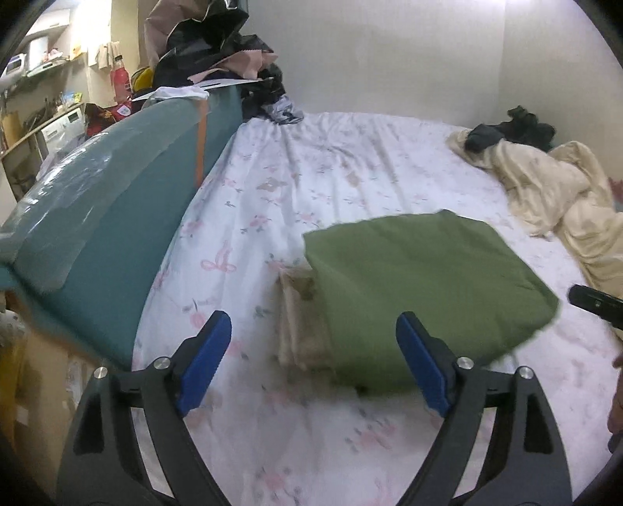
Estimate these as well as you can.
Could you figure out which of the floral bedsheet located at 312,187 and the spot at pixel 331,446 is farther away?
floral bedsheet located at 312,187
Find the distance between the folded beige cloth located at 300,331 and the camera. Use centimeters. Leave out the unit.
20.5
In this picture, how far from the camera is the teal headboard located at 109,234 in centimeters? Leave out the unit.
17.9
